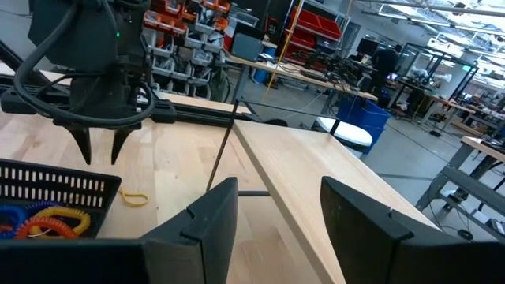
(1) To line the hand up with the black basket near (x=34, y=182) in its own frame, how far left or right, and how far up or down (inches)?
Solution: The gripper should go 11.1 in to the left and 4.0 in down.
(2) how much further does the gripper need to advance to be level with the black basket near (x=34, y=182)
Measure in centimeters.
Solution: Still 18.0 cm.
